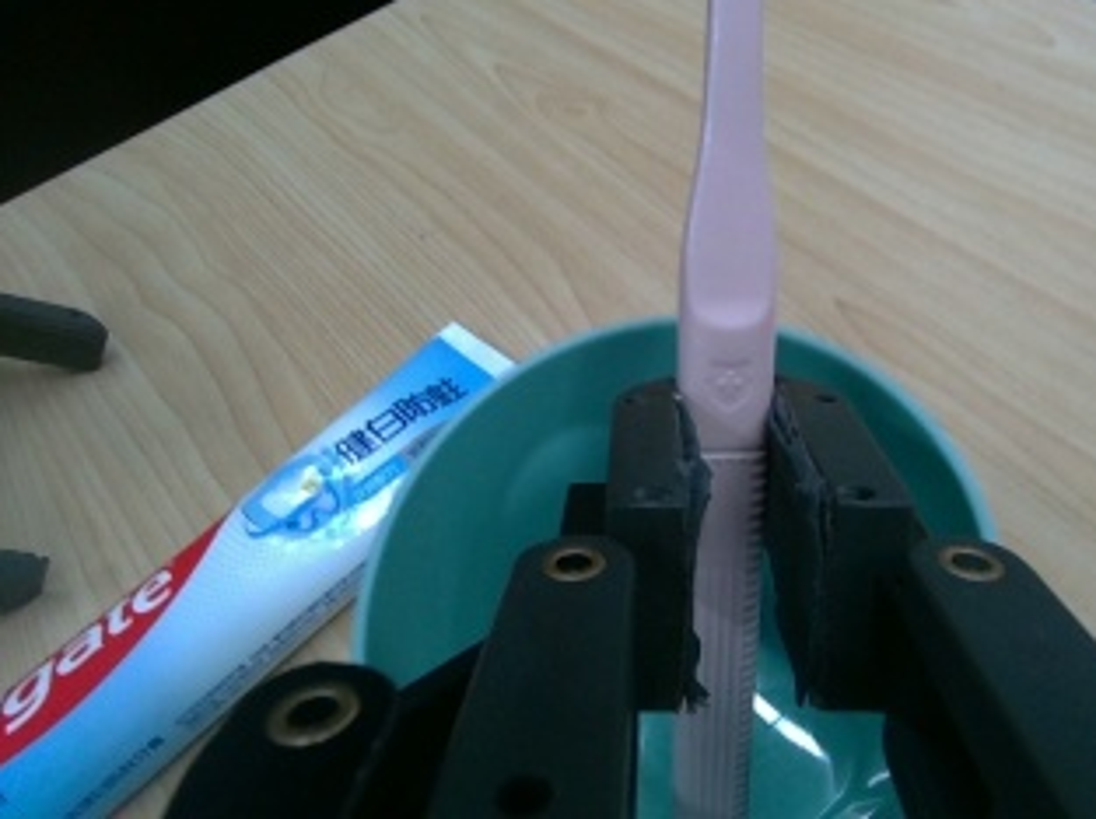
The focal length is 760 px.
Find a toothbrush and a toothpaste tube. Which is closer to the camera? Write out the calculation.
Toothbrush: pixel (726, 267), depth ≈ 8.9 cm
Toothpaste tube: pixel (92, 722), depth ≈ 17.4 cm
Depths: 8.9 < 17.4
Closer: toothbrush
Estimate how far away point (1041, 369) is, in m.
0.229
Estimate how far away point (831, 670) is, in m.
0.078
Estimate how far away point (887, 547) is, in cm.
7.5
